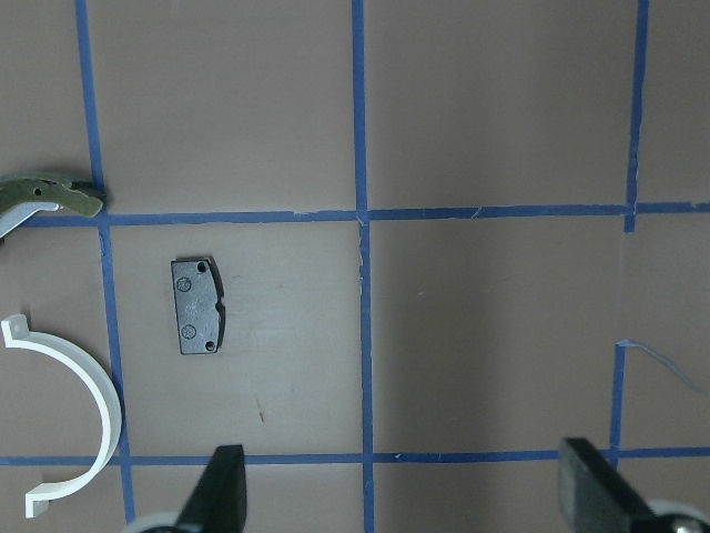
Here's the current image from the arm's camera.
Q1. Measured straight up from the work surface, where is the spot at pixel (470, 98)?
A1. Approximately 0.0cm

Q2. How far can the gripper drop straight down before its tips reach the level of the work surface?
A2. Approximately 32.0cm

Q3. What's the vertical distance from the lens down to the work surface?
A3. Approximately 47.0cm

